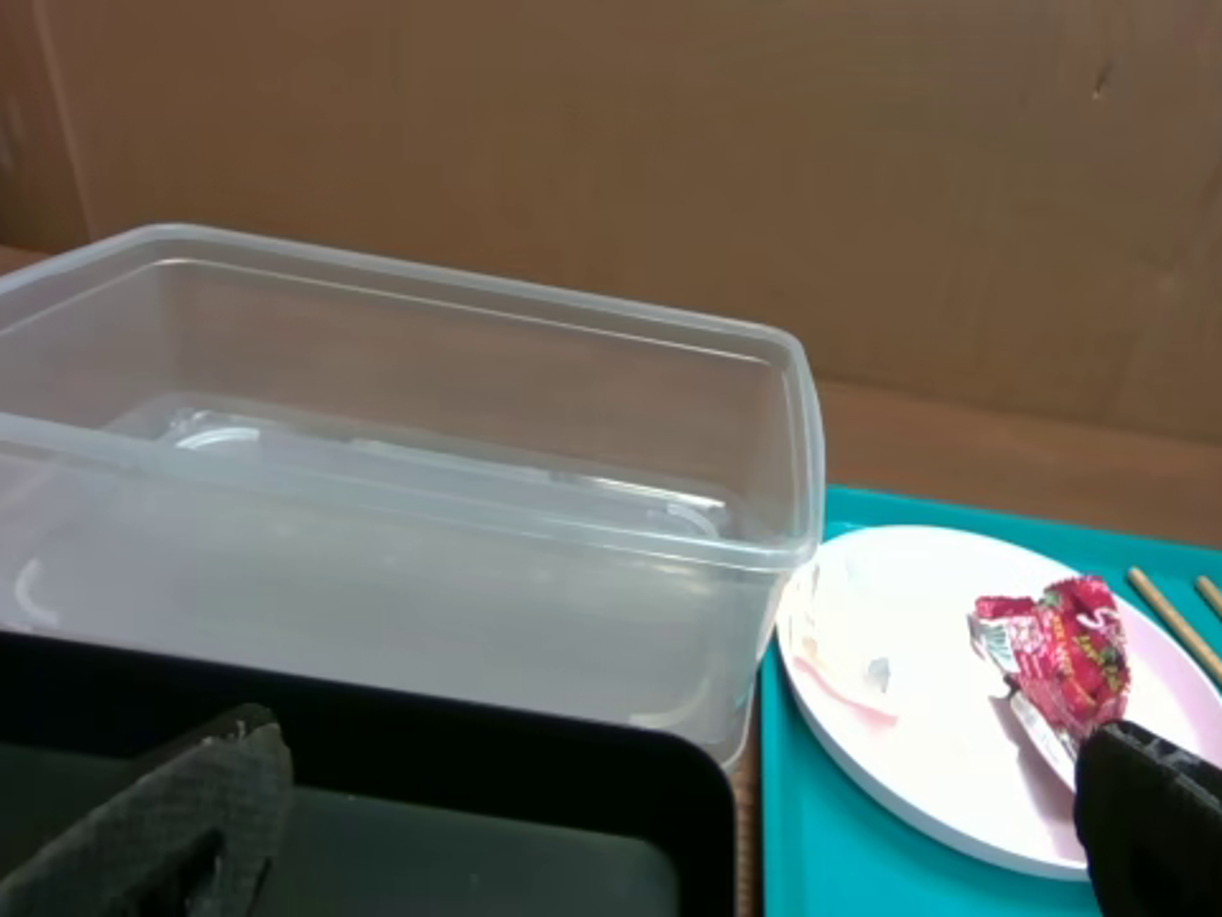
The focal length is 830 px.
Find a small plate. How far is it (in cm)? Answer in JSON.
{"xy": [920, 734], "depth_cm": 31.9}
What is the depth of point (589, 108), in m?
0.54
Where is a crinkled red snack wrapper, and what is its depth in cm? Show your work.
Location: (1050, 638)
Opposite edges: (1028, 599), (1124, 712)
Size in the image = √((1124 − 1028)² + (712 − 599)²) = 148 px
Real size ≈ 6.0 cm
Distance = focal length × real size ÷ size in the image = 830 × 6.0 ÷ 148 = 33.6 cm
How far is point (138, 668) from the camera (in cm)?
24.7
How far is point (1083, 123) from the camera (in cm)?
52.4
